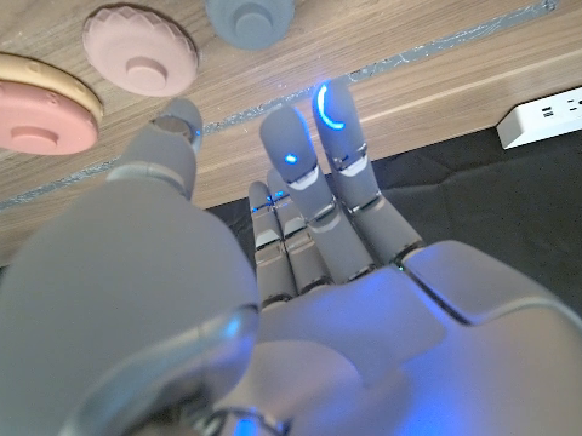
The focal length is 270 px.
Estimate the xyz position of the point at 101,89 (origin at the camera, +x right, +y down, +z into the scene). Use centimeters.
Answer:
(-16.8, -10.6, 25.9)

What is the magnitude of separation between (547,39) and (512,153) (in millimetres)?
229

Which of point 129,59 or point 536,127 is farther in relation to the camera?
point 536,127

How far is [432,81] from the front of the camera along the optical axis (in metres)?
0.323

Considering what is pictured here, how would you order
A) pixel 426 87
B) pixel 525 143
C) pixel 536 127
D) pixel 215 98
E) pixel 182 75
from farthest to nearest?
pixel 525 143 > pixel 536 127 > pixel 426 87 > pixel 215 98 > pixel 182 75

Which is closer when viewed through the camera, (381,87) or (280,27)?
(280,27)

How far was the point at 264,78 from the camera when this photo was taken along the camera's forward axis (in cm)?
27.6

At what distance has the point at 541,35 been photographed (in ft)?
0.907

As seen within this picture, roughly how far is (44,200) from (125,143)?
0.222m

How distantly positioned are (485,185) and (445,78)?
0.245m

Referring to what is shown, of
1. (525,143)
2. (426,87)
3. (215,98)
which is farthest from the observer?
(525,143)

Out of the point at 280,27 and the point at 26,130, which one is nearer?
the point at 280,27

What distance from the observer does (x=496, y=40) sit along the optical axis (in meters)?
0.274

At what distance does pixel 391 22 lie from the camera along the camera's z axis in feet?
0.769

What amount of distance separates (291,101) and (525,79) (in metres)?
0.323

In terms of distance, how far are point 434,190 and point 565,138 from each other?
22.8cm

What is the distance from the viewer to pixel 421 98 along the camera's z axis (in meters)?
0.353

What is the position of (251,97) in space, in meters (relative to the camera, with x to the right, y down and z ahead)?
(-0.041, -0.120, 0.301)

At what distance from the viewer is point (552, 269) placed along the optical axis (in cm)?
40.3

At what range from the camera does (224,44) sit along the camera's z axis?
233mm

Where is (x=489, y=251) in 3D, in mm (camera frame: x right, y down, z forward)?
(340, 53, 438)

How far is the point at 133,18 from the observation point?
0.191 meters

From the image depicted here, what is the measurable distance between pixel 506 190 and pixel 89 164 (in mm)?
649
